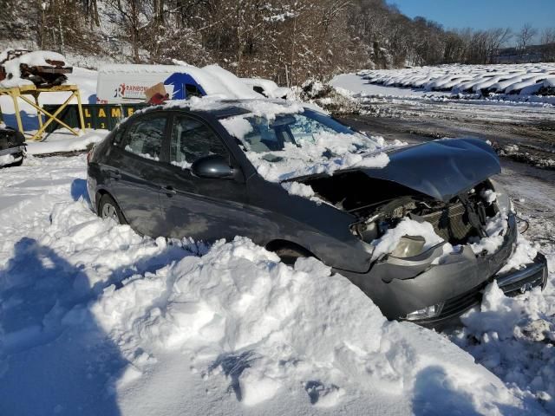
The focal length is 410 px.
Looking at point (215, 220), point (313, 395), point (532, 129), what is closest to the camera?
point (313, 395)

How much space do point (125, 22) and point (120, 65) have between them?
26719 mm

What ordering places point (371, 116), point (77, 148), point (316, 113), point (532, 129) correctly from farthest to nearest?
point (371, 116) → point (532, 129) → point (77, 148) → point (316, 113)

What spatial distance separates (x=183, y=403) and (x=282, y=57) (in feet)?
108

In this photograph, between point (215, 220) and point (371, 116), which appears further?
point (371, 116)

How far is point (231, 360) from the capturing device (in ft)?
7.88

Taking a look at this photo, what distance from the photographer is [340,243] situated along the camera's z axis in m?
2.68

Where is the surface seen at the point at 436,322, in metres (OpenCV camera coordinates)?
(1.03, 0.74, 2.63)

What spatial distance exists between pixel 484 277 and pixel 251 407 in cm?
183

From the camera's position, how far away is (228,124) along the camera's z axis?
11.7 feet

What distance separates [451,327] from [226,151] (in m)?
2.16

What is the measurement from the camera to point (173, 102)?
4.36 metres

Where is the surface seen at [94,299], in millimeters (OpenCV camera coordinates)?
(-1358, 681, 3025)

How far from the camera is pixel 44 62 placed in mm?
12375

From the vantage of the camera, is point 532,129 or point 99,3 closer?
point 532,129

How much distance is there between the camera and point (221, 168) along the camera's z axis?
3.22 metres

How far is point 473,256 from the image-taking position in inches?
109

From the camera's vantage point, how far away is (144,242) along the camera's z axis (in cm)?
430

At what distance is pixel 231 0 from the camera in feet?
105

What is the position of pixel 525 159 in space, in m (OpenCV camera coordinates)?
(5.74, -1.14, 9.42)

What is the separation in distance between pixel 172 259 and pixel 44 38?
35.0 meters

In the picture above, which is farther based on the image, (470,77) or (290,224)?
(470,77)

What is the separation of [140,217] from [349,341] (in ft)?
9.19
